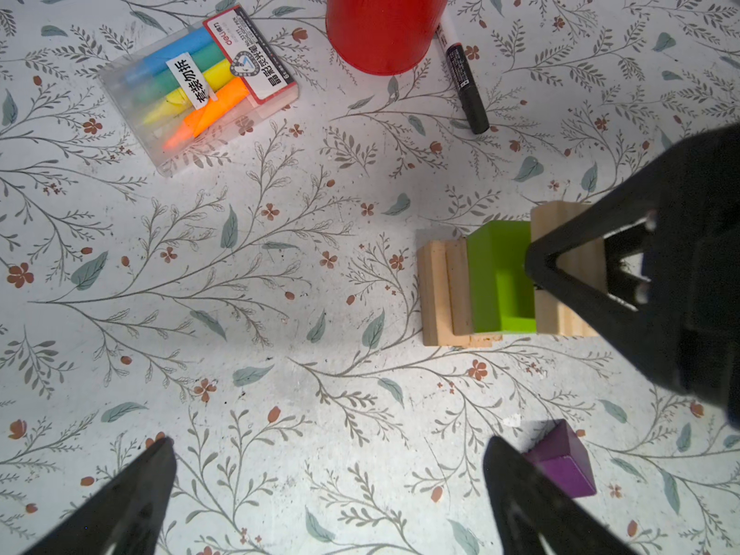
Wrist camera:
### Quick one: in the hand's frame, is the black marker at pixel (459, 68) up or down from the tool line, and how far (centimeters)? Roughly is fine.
up 12

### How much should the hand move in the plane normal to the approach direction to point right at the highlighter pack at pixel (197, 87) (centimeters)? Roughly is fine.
left 11, up 10

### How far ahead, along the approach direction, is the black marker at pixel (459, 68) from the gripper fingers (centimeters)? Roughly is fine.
28

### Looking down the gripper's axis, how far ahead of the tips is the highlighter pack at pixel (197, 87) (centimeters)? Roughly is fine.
24

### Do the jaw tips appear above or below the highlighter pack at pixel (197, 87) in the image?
Below.

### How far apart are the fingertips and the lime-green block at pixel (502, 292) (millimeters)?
133

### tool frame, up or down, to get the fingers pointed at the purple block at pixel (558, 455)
down

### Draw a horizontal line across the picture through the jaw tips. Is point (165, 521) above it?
No.

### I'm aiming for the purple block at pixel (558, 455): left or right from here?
right

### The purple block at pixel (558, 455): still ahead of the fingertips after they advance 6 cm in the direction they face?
Yes.

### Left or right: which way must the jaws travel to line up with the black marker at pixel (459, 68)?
right

